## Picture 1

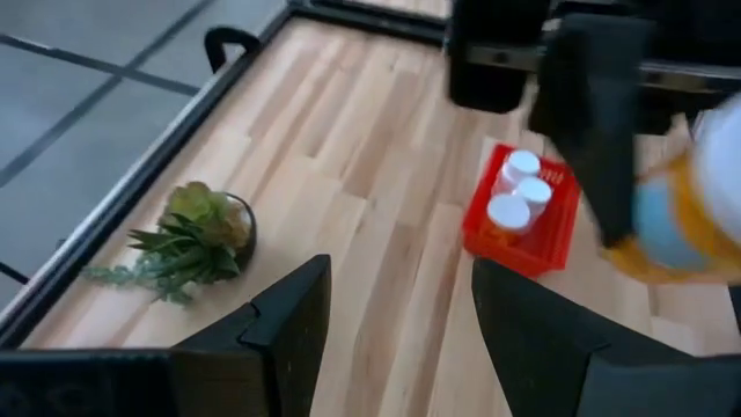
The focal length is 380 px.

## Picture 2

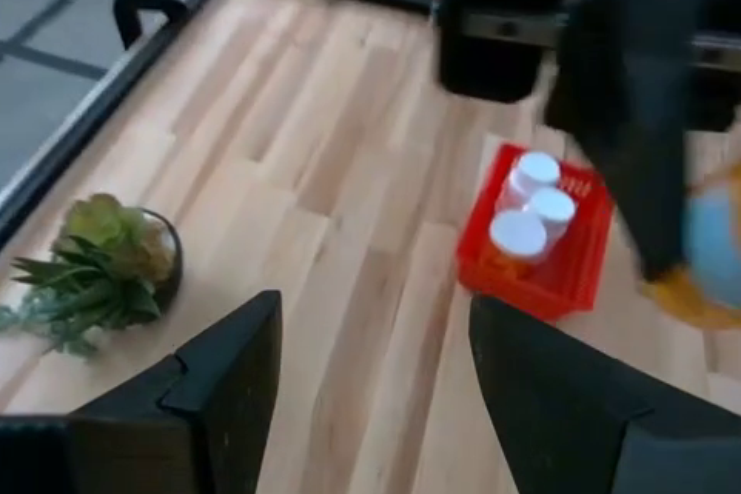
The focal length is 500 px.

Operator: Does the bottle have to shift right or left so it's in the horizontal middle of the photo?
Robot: left
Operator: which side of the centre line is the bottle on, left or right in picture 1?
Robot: right
